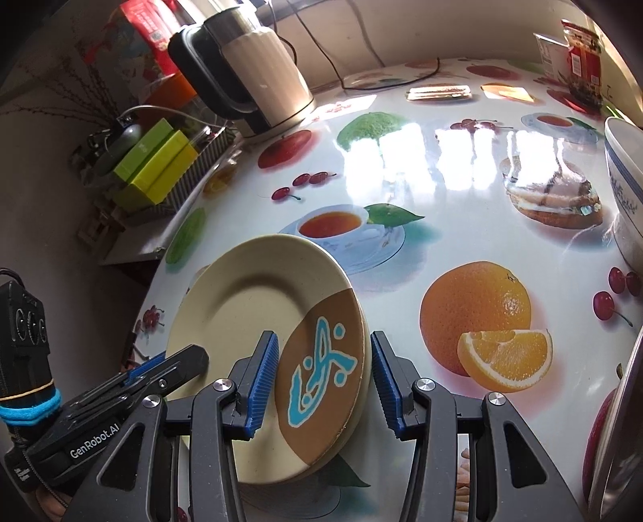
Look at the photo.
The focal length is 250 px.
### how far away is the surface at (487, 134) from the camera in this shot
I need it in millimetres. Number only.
166

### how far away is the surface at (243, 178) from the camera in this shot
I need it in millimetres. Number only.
304

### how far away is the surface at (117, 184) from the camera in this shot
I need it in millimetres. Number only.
373

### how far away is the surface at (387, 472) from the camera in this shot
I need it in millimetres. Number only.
89

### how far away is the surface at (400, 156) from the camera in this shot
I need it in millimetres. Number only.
196

